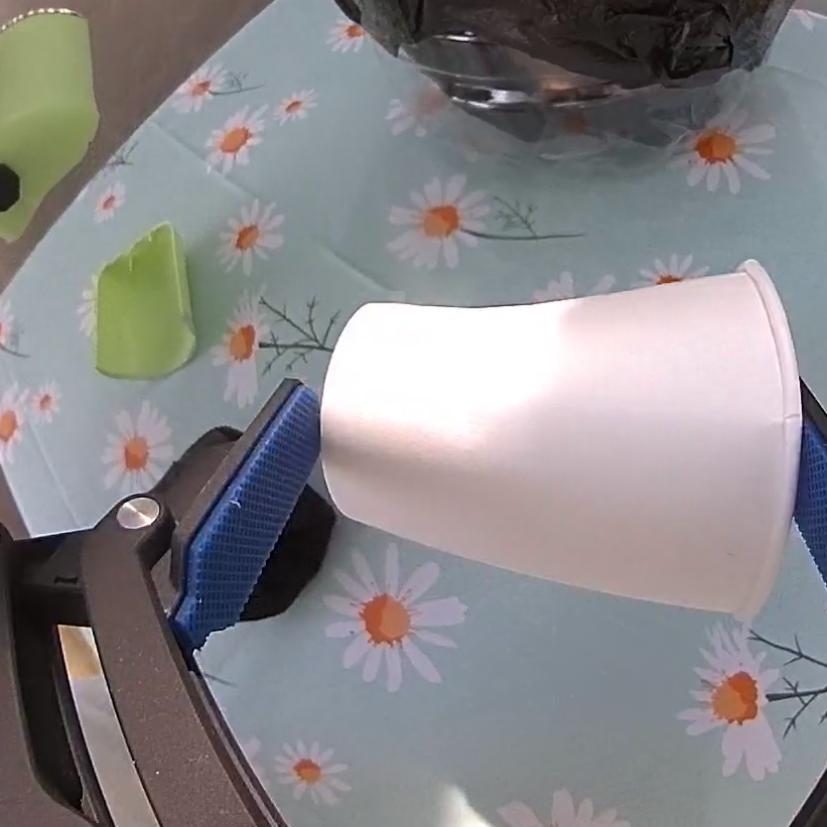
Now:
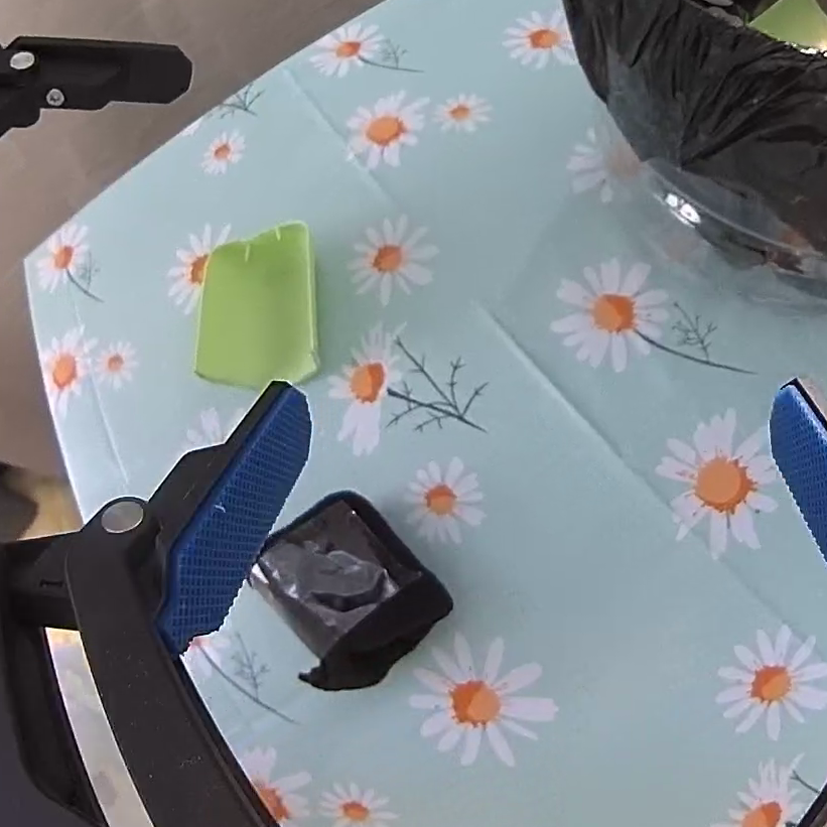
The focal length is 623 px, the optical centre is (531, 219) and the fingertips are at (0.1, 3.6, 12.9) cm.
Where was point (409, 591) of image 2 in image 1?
[305, 516]
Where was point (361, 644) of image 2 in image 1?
[273, 578]
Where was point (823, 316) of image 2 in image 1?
[634, 164]
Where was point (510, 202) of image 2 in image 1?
[340, 161]
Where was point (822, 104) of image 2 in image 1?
out of view
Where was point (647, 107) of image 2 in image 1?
[372, 2]
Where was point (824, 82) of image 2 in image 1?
out of view
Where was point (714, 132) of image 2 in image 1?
out of view
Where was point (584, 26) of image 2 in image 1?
out of view
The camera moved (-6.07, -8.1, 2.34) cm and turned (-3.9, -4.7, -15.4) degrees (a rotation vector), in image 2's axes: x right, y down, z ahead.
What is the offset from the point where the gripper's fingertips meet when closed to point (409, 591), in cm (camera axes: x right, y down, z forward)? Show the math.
Same point in image 1: (305, 516)
Lens distortion: too large to triangulate
Depth by eye ≈ 21.3 cm
Right of the camera ≈ -4.9 cm
Down from the camera ≈ 14.9 cm
Offset = (right, down, depth) - fingertips = (-4.9, 14.9, 21.3) - (0.1, 3.6, 12.9) = (-5.0, 11.3, 8.4) cm
Between the fingers? no
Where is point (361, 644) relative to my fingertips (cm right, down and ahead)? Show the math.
Same point in image 1: (273, 578)
Lens distortion: too large to triangulate
Depth by eye ≈ 19.8 cm
Right of the camera ≈ -6.8 cm
Down from the camera ≈ 16.9 cm
Offset = (right, down, depth) - fingertips = (-6.8, 16.9, 19.8) - (0.1, 3.6, 12.9) = (-6.9, 13.3, 6.9) cm
Between the fingers? no
